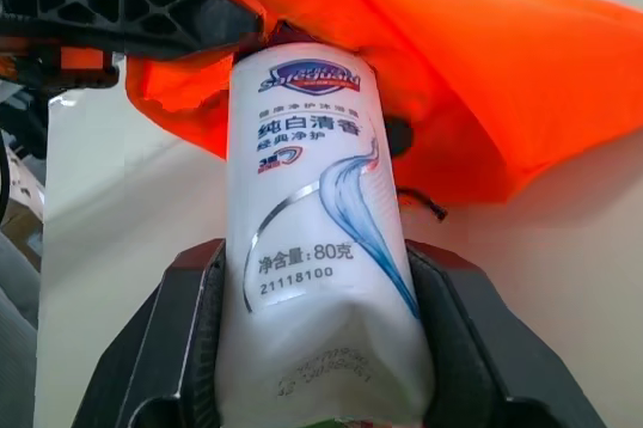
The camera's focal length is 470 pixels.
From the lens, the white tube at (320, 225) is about 7.8 cm away.
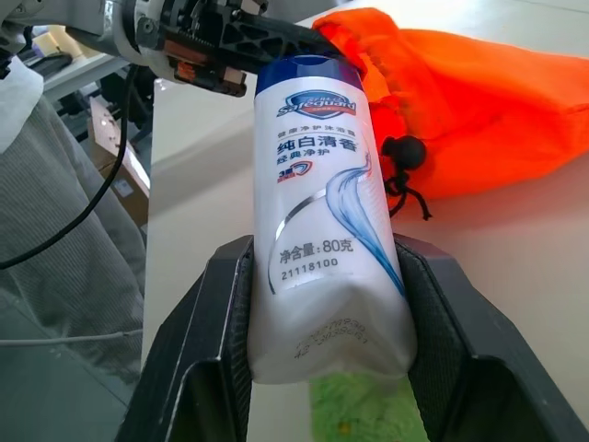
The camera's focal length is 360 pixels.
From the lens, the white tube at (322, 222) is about 7.6 cm away.
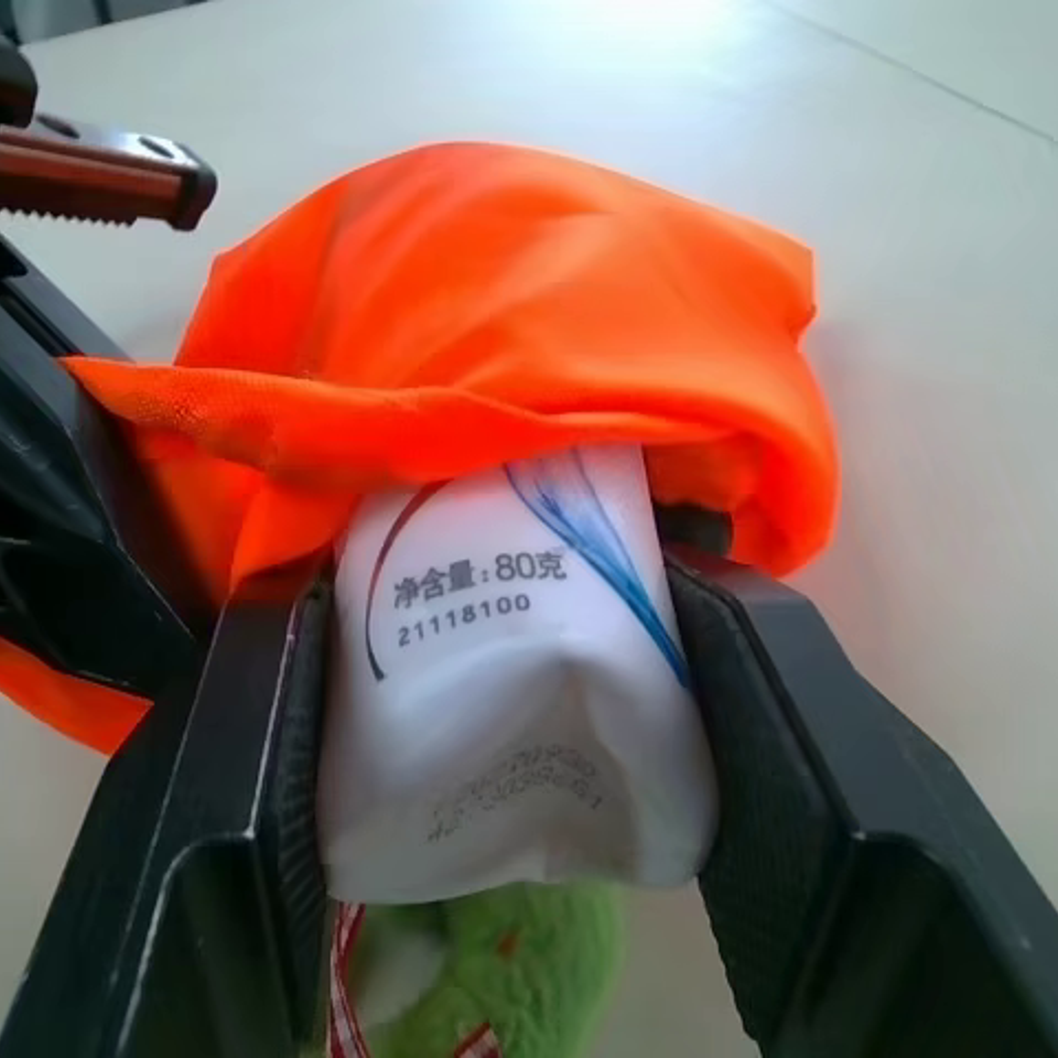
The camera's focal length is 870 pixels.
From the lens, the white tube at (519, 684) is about 7.0 cm away.
